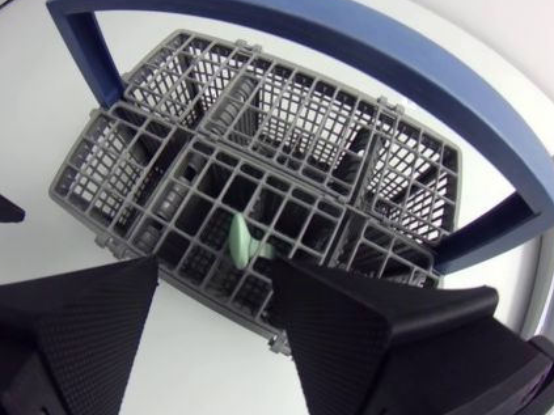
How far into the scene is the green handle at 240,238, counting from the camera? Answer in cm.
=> 11.4 cm from the camera.
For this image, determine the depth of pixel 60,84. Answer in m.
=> Approximately 0.296 m.
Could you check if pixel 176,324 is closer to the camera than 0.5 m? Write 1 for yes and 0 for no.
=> 1
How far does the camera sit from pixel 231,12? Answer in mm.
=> Around 60 mm.
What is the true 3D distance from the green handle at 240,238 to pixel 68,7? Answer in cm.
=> My estimate is 11.6 cm.
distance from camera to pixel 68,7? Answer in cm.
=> Somewhere near 7.3 cm.
